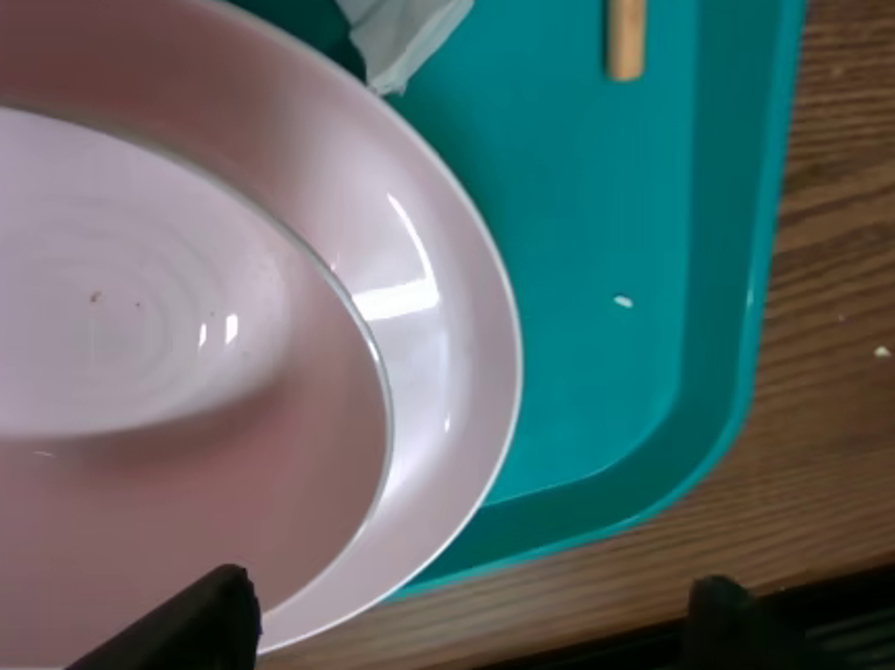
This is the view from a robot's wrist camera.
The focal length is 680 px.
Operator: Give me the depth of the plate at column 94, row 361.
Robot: About 15.1 centimetres.
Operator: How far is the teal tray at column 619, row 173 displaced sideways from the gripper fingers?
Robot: For the teal tray: 3.5 centimetres to the right.
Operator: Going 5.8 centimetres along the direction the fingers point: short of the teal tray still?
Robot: Yes
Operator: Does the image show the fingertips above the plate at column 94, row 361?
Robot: No.
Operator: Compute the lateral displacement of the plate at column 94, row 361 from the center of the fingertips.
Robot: Just about 8.4 centimetres to the left.
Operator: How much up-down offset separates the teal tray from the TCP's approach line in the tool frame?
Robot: 4.2 centimetres up.
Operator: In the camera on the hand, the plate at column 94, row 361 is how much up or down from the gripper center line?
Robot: 0.6 centimetres up relative to the gripper axis.
